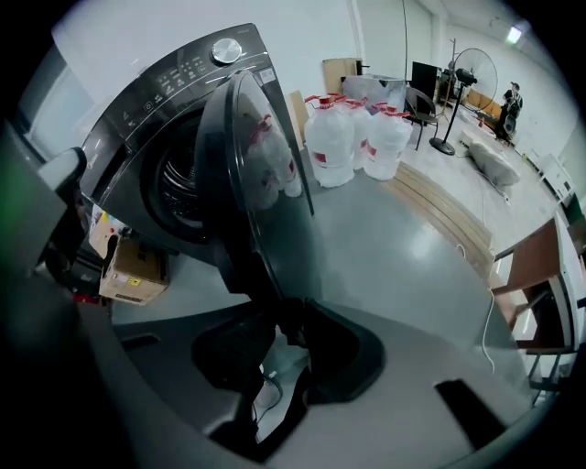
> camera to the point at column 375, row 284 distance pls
Looks like 598mm.
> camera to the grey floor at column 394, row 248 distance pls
Looks like 663mm.
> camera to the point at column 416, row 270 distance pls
Looks like 580mm.
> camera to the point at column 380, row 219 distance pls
Looks like 764mm.
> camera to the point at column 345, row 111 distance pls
Looks like 605mm.
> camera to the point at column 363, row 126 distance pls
Looks like 754mm.
